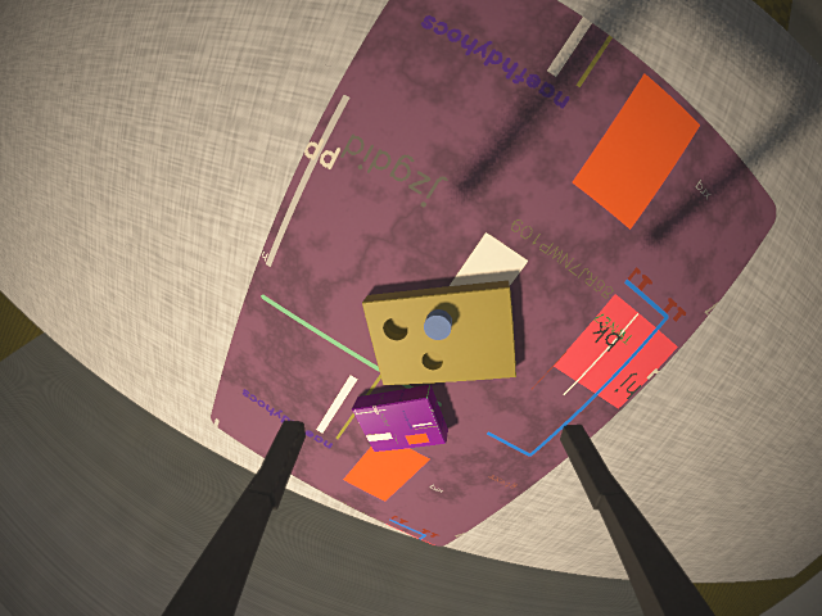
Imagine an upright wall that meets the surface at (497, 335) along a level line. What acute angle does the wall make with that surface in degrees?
90

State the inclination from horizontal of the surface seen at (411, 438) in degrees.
0

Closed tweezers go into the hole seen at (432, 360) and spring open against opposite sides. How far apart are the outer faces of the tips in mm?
13

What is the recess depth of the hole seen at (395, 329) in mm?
8

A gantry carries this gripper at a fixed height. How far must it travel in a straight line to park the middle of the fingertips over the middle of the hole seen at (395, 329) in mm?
35

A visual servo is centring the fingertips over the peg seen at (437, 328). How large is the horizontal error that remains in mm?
10

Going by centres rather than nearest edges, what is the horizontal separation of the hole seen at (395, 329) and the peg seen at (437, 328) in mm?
26

